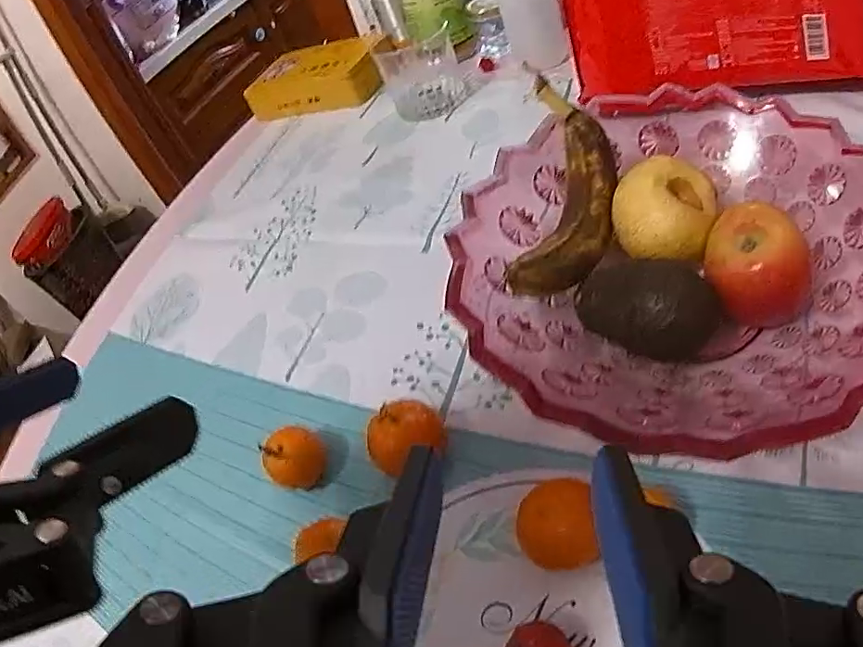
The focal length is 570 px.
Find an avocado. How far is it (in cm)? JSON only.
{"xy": [649, 310], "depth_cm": 28.6}
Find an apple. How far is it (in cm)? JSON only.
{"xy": [759, 263], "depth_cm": 28.5}
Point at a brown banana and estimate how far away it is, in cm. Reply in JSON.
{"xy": [578, 203], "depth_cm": 34.7}
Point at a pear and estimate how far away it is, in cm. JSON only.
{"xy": [661, 208], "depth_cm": 31.6}
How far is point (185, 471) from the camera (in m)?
0.35
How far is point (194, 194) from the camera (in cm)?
60.3
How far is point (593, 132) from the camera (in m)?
0.35
